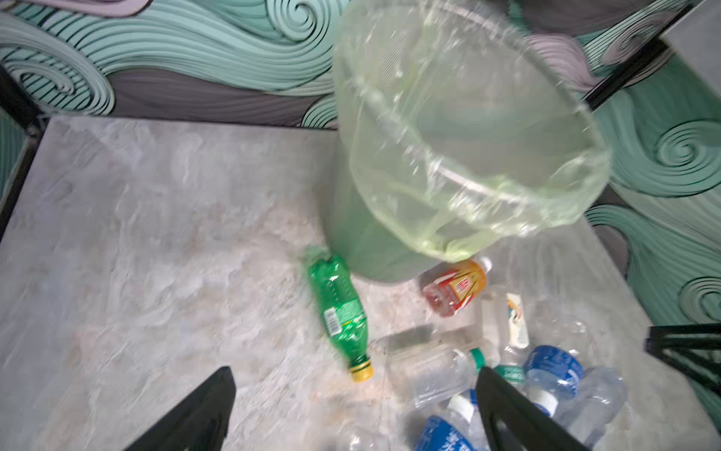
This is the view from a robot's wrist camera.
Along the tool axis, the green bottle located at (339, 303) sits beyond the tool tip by 20.5 centimetres.
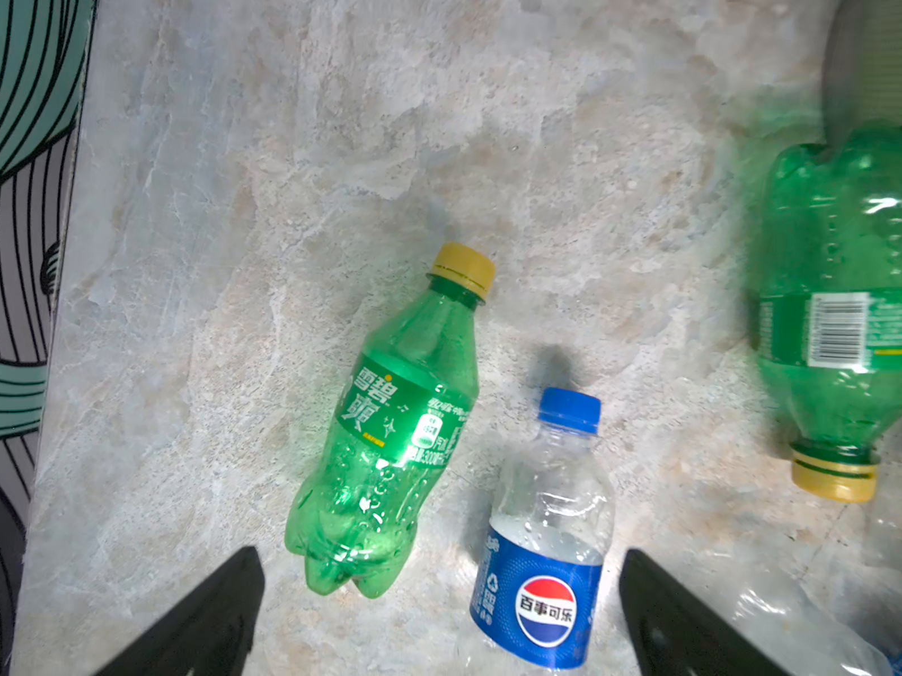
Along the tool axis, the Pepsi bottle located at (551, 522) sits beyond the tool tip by 5.8 centimetres.
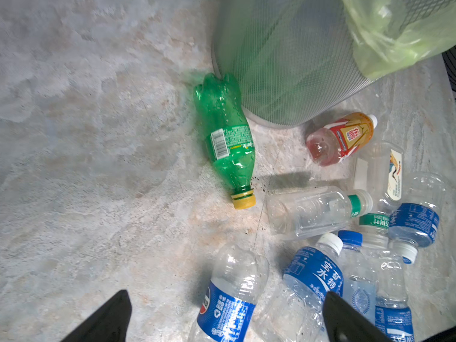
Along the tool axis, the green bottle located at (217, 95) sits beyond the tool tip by 20.3 centimetres.
